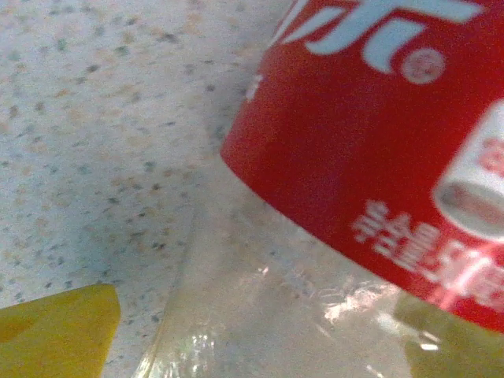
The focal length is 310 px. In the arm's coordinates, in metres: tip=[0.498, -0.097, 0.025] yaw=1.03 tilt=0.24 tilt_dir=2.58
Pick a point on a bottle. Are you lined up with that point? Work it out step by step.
Bottle: at (363, 151)
Where the gripper would land: (256, 283)
Offset right in the image ≈ 0.019 m
Offset up in the image ≈ 0.049 m
Image right, in the arm's axes = (cos(yaw), sin(yaw)) = (cos(1.03), sin(1.03)) = (0.515, 0.857)
Image up, in the arm's axes = (-sin(yaw), cos(yaw)) = (-0.857, 0.515)
Move = offset right × image right + offset up × image up = 0.019 × (0.515, 0.857) + 0.049 × (-0.857, 0.515) = (-0.032, 0.042) m
Goal = tip + move = (0.498, -0.097) + (-0.032, 0.042) = (0.466, -0.055) m
Distance to move = √((-0.032)² + 0.042²) = 0.053 m
Lined up (within 0.02 m)? 0.053 ≥ 0.02, so no
